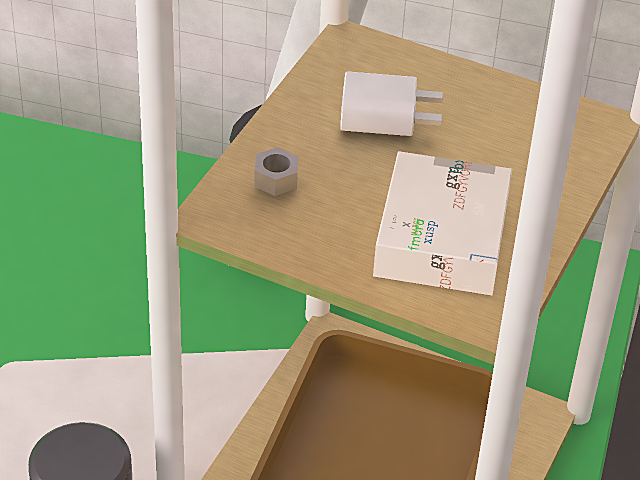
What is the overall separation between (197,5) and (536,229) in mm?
795

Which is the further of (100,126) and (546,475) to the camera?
(100,126)

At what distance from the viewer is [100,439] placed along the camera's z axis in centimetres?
110.3

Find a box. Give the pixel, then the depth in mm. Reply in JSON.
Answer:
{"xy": [443, 223], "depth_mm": 970}

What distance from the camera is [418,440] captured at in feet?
4.111

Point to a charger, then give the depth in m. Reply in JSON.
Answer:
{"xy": [385, 104], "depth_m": 1.047}

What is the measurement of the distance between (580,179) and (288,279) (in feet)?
0.655

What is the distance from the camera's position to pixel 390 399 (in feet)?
4.202

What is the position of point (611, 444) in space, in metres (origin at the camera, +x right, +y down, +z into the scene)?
(0.414, 0.291, 2.408)

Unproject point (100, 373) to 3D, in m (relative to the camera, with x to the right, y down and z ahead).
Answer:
(-0.169, 0.103, 1.305)

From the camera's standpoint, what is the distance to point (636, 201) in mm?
1128

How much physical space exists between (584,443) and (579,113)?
304 mm

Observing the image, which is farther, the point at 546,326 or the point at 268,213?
the point at 546,326

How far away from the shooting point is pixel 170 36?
892 millimetres

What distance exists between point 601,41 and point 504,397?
2.043 feet

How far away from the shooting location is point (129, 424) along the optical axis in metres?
1.270

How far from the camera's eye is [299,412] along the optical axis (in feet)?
4.160

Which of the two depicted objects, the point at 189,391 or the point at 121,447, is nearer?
the point at 121,447

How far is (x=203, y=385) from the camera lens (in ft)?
4.265
